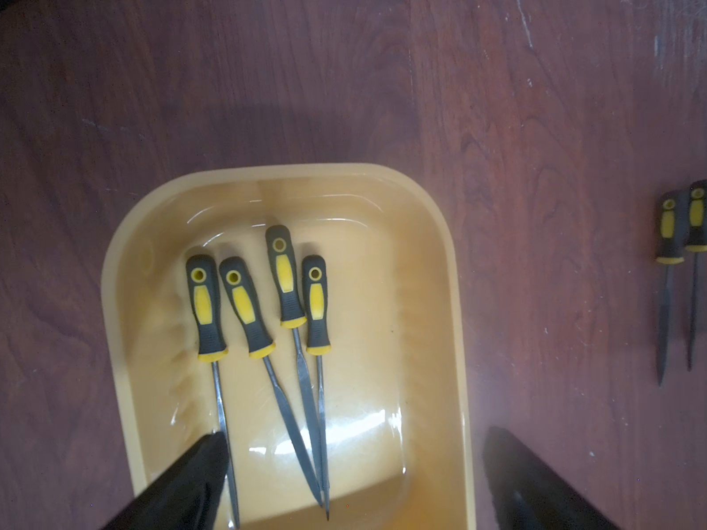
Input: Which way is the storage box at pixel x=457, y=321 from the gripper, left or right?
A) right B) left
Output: A
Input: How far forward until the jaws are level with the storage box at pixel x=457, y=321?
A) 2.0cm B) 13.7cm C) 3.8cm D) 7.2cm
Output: D
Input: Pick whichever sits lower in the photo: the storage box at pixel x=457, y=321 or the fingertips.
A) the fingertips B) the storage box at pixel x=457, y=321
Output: A
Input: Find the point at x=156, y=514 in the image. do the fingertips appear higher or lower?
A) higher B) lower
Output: A
